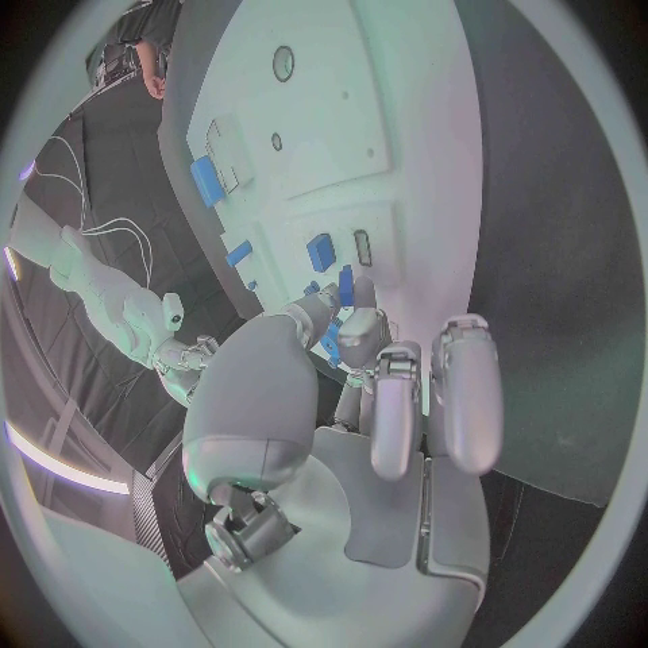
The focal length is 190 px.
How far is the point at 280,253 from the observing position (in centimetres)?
22.5

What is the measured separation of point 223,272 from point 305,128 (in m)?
0.537

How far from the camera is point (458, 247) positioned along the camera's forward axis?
0.089m

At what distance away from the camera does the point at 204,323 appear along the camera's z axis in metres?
1.063

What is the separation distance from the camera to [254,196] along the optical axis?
0.187 metres

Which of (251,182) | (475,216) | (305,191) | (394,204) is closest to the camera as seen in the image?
(475,216)

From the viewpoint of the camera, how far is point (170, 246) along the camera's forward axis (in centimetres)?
75.8

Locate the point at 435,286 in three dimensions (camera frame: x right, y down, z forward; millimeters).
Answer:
(76, -23, 114)

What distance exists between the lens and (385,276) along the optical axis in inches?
5.18

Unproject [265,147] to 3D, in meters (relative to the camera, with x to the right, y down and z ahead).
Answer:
(-0.055, -0.129, 0.129)

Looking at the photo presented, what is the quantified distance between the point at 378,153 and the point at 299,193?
7.7cm

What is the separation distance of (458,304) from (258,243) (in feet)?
0.757

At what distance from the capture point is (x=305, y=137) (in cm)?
10.1

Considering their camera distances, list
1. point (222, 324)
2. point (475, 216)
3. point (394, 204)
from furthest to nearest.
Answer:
point (222, 324) → point (394, 204) → point (475, 216)

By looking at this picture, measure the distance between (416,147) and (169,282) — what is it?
120.3 centimetres

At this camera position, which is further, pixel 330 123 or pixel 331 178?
pixel 331 178

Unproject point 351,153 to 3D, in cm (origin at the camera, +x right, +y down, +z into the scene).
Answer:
(1.5, -8.4, 9.1)

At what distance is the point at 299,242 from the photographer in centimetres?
17.7

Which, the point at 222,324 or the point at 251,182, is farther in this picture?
the point at 222,324

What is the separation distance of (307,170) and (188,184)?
435 mm

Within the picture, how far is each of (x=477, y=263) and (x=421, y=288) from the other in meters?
0.042

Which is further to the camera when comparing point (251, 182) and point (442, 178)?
point (251, 182)

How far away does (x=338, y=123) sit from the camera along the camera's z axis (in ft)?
0.274
